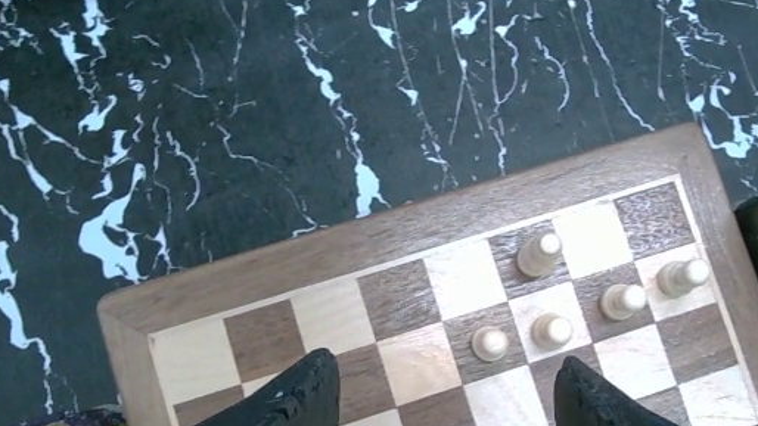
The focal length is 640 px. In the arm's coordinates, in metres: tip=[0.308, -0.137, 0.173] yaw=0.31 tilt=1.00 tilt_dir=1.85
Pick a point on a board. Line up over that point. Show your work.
Board: at (381, 289)
Spot straight below the gripper: (430, 368)
Offset right in the picture ≈ -0.023 m
Offset up in the picture ≈ 0.035 m
Picture right, in the arm's axes = (cos(yaw), sin(yaw)) = (cos(0.31), sin(0.31)) = (0.952, 0.305)
Picture up, in the arm's axes = (-sin(yaw), cos(yaw)) = (-0.305, 0.952)
Move = offset right * picture right + offset up * picture up = -0.023 * (0.952, 0.305) + 0.035 * (-0.305, 0.952) = (-0.033, 0.026) m
Goal = tip + move = (0.308, -0.137) + (-0.033, 0.026) = (0.275, -0.111) m
Distance to move = sqrt((-0.033)^2 + 0.026^2) = 0.042 m
Lined up before the move (within 0.02 m)? 0.042 >= 0.02, so no
